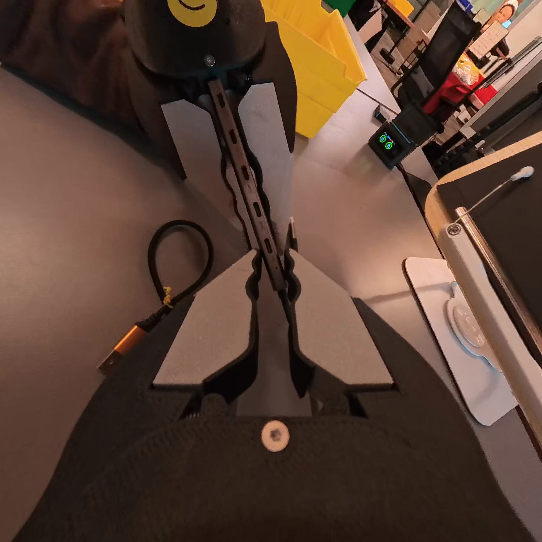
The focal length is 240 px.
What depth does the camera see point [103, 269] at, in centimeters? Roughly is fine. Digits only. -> 17
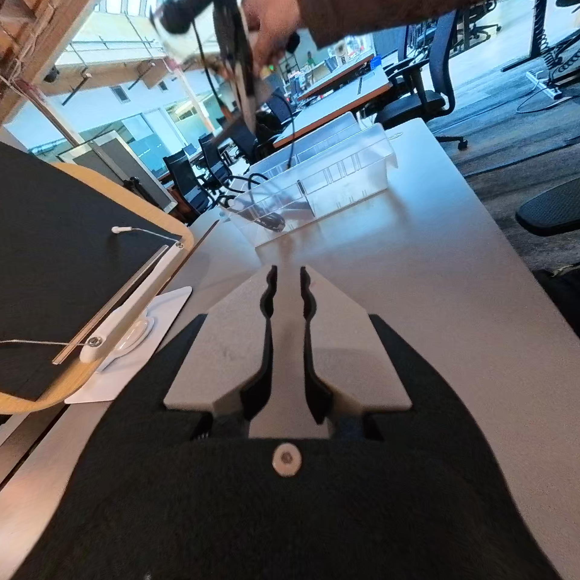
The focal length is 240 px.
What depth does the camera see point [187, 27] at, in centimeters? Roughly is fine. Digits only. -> 31
